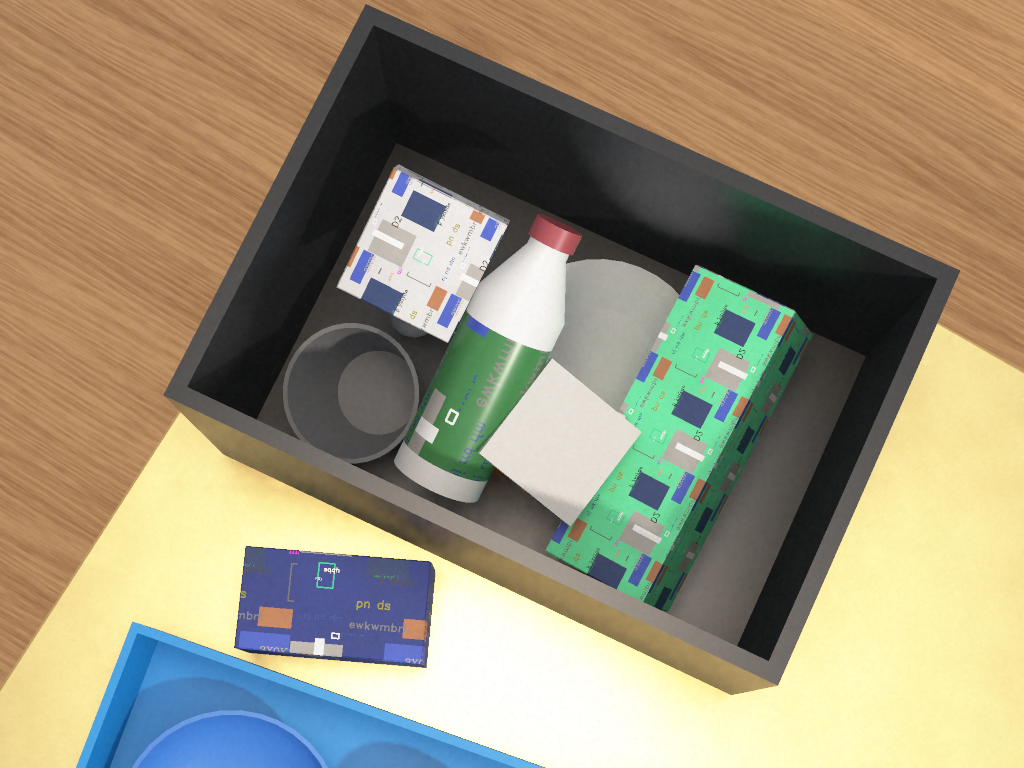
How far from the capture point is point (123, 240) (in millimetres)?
2027

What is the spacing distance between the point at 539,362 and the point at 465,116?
17.4cm

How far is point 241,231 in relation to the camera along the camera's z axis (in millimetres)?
2029

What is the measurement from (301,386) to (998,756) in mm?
522

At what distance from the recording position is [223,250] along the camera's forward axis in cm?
202.5

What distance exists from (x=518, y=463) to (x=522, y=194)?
0.243 meters

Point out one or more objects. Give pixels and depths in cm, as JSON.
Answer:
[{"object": "bottle", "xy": [490, 364], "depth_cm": 109.2}]

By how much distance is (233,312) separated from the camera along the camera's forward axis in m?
1.064

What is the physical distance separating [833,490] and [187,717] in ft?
1.495

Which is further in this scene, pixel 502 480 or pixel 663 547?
pixel 502 480

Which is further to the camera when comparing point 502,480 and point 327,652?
point 502,480

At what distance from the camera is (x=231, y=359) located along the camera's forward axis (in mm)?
1111

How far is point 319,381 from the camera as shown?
122.3 centimetres

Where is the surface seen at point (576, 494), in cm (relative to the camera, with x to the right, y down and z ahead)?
(3.9, 6.7, 111.7)

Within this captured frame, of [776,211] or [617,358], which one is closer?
[776,211]

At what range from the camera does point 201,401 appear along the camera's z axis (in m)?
1.037

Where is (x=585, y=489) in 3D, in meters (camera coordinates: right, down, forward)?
(0.045, 0.064, 1.119)

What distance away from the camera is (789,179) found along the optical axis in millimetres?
2040
